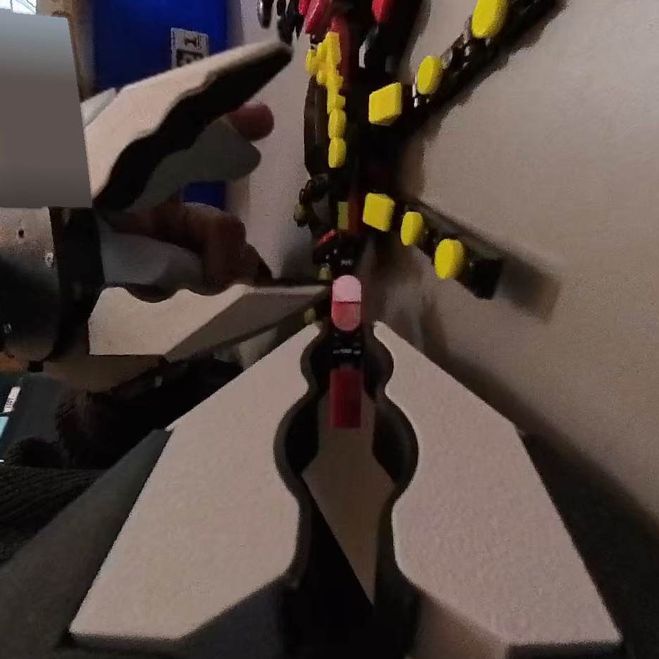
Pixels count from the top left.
Is the point at (297, 70) at a shallower depth than the model near (331, 109)? Return a boolean. -> False
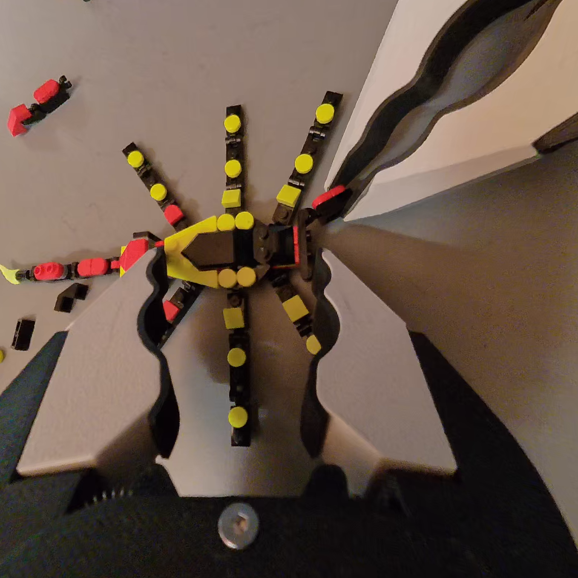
Is the point at (378, 314) at a shallower depth than the point at (571, 217)? Return a boolean. -> True
